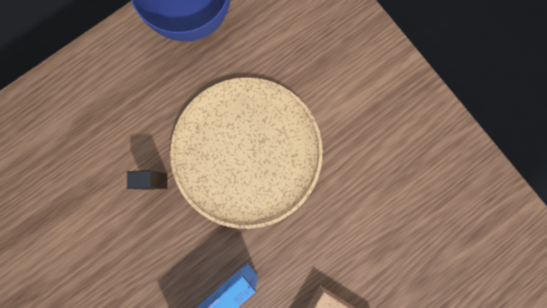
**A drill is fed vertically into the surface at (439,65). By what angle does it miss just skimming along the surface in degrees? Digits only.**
0

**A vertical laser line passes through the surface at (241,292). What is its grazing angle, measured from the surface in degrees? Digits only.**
90

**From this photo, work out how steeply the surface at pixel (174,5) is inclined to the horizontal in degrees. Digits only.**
0

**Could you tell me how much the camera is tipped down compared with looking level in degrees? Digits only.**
83

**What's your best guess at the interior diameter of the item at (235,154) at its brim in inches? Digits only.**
5

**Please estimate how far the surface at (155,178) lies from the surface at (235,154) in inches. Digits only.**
3

